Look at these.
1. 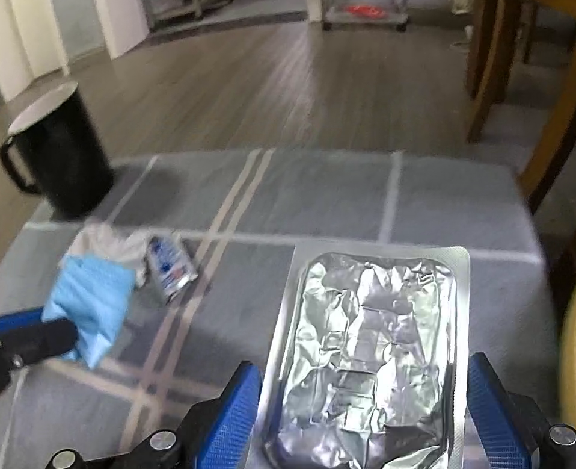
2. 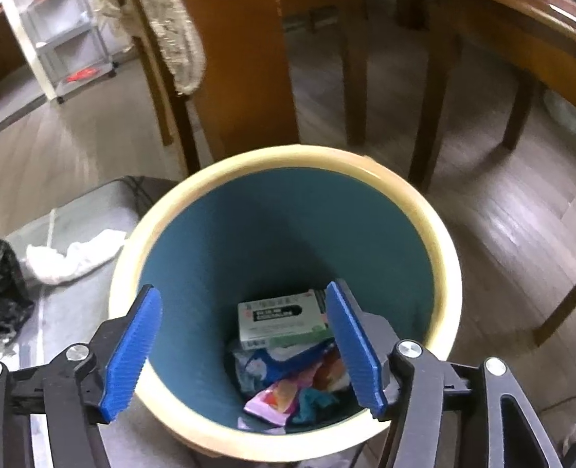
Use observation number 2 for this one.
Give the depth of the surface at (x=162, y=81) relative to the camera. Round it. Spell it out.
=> fifteen inches
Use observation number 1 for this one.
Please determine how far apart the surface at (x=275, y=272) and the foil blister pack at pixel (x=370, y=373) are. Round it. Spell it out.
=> six inches
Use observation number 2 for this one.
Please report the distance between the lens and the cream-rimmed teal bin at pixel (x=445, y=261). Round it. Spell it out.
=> eight inches
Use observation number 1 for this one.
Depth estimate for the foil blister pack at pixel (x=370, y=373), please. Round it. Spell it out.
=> four inches
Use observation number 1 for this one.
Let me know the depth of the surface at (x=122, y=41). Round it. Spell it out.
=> seventy-one inches
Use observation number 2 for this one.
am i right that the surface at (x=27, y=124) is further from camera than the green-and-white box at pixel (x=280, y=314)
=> yes
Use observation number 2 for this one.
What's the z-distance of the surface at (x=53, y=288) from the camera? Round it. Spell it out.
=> ten inches
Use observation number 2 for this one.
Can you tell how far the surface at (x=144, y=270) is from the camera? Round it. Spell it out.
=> ten inches
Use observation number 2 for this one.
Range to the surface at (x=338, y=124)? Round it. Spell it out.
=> thirty inches
